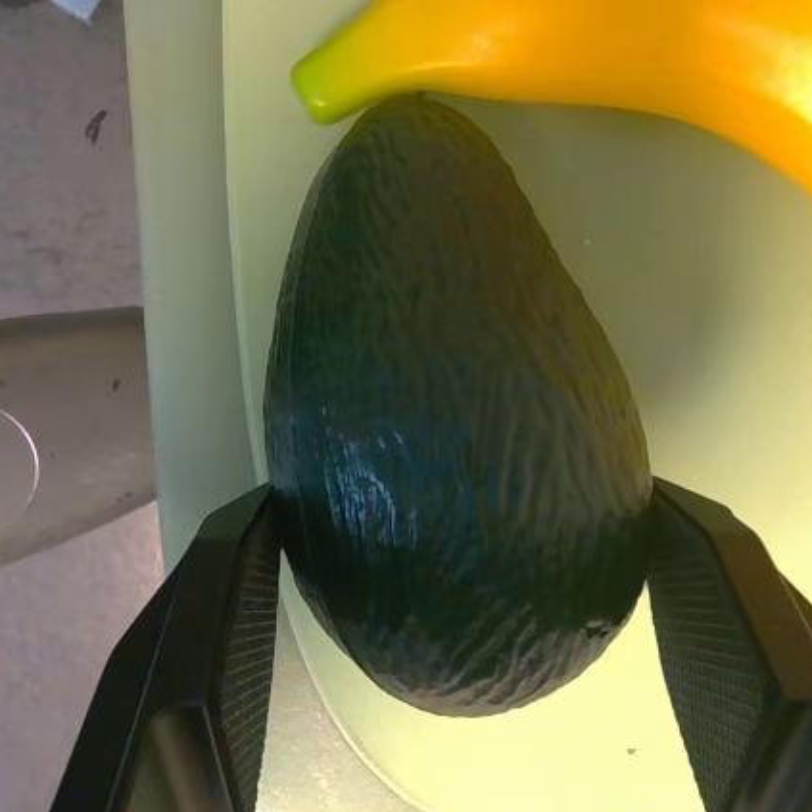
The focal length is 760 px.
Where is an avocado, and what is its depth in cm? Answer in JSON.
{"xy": [459, 459], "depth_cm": 9.3}
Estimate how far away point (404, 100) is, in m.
0.124
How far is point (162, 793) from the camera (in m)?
0.075
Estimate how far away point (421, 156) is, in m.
0.101
